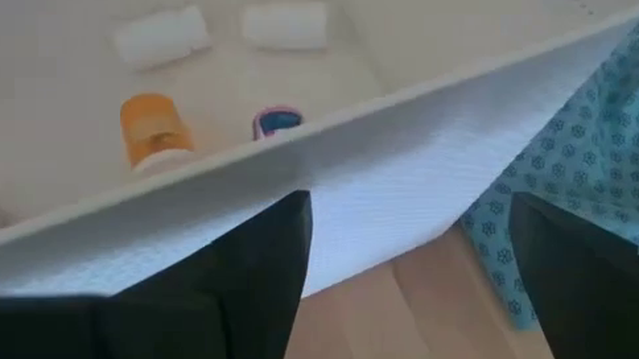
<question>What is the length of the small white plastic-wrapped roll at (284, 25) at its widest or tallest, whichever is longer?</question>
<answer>0.070 meters</answer>
